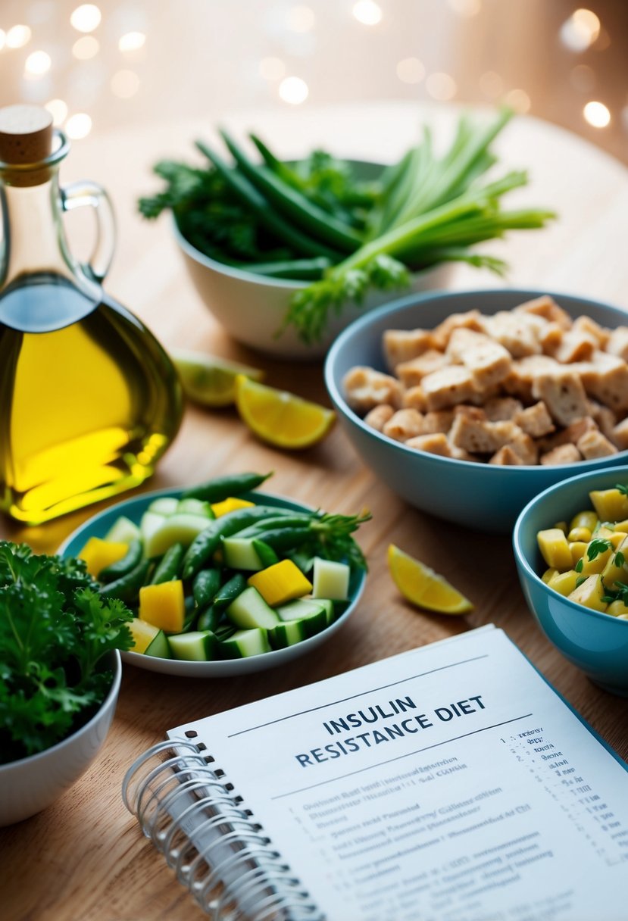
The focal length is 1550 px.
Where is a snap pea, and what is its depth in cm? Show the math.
Position in the image: (295, 203)
Opposite edges: (221, 132), (355, 248)
Size in pixels = sqrt((355 - 221)^2 + (248 - 132)^2) = 177 px
Real size: about 12.4 cm
Depth = focal length * real size / size in pixels = 1550 * 12.4 / 177 = 108.6 cm
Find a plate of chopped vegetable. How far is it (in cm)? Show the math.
Position in the image: (223, 576)
Opposite edges: (60, 551), (363, 584)
Size in pixels = sqrt((363 - 60)^2 + (584 - 551)^2) = 305 px
Real size: about 17.0 cm
Depth = focal length * real size / size in pixels = 1550 * 17.0 / 305 = 86.4 cm
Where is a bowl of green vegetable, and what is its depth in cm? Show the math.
Position in the image: (330, 231)
Opposite edges: (183, 257), (548, 213)
Size in pixels = sqrt((548 - 183)^2 + (257 - 213)^2) = 368 px
Real size: about 25.6 cm
Depth = focal length * real size / size in pixels = 1550 * 25.6 / 368 = 107.8 cm
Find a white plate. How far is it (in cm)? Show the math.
Position in the image: (218, 666)
Opposite edges: (83, 525), (307, 652)
Size in pixels = sqrt((307 - 83)^2 + (652 - 525)^2) = 257 px
Real size: about 13.9 cm
Depth = focal length * real size / size in pixels = 1550 * 13.9 / 257 = 83.8 cm
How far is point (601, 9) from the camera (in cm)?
95.9
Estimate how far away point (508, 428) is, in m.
0.91
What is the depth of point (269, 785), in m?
0.77
